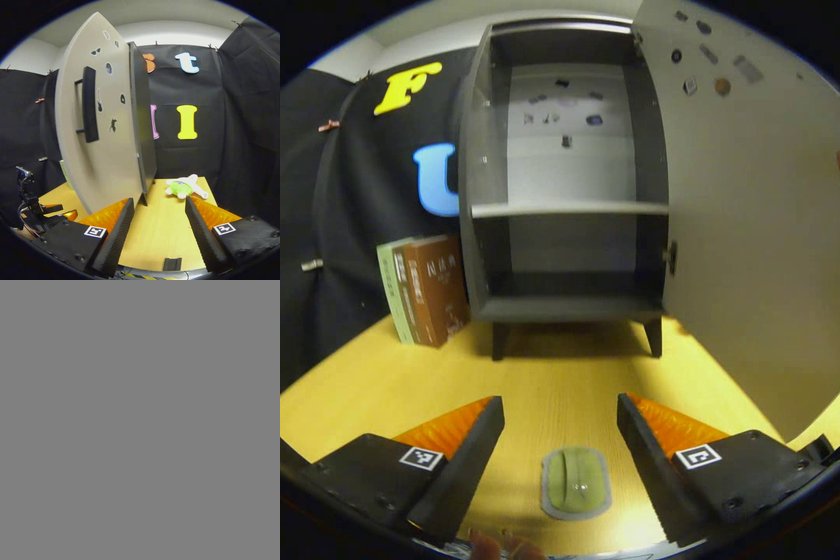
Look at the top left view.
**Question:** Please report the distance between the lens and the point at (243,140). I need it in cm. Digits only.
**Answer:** 65

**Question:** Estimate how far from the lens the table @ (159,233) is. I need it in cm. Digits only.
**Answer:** 39

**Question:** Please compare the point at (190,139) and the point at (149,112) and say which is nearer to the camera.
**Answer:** point at (149,112)

